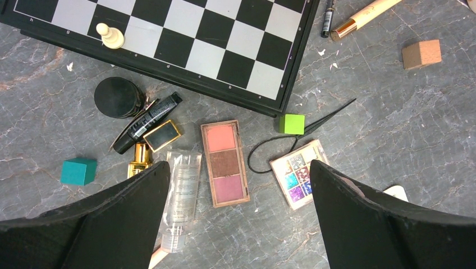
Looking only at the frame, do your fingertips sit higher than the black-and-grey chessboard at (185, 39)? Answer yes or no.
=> No.
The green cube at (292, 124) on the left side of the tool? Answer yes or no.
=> no
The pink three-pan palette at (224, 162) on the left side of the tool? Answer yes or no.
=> yes
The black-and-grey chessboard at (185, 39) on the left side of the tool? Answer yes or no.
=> yes
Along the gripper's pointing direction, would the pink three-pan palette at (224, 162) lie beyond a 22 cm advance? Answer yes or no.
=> no
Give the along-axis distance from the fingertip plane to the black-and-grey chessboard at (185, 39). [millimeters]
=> Roughly 169 mm.
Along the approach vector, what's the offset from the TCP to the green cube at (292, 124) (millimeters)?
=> Close to 119 mm.
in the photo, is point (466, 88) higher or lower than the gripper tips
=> In the photo, point (466, 88) appears higher than the gripper tips.
